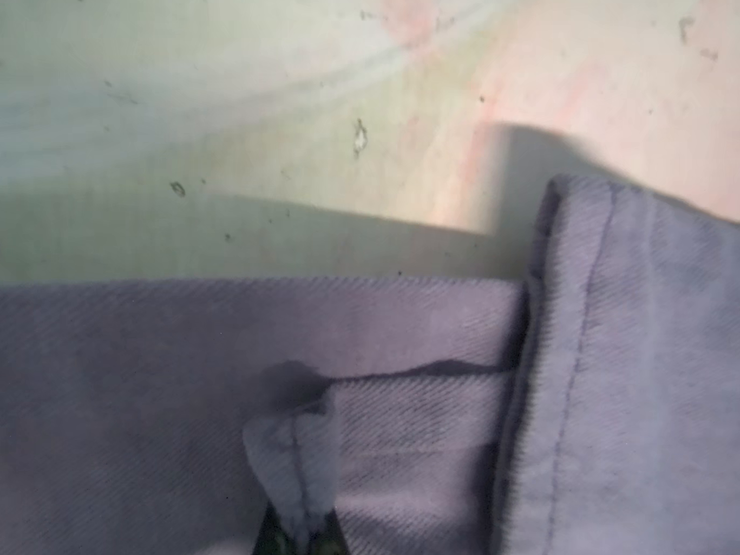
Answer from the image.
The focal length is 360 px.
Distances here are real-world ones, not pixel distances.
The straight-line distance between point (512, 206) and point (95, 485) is 13.0 cm.
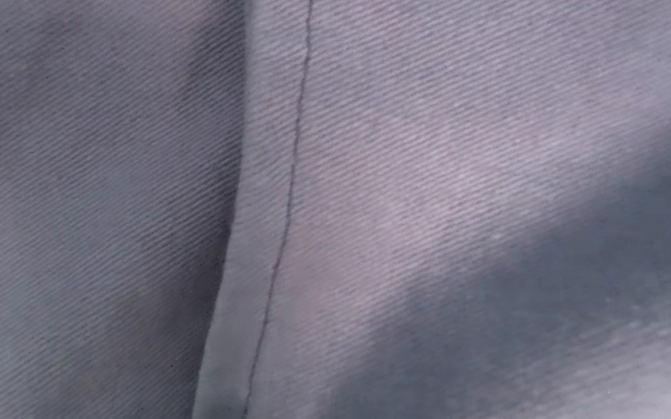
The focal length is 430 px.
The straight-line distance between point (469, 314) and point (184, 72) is 7.5 cm.
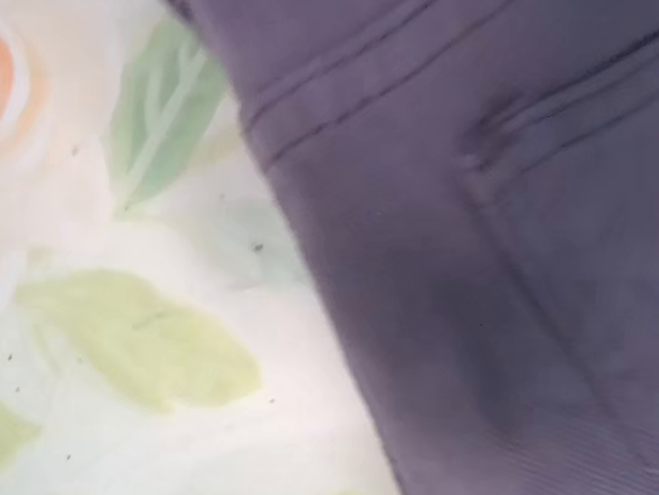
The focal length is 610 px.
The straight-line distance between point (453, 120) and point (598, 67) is 3.1 cm.
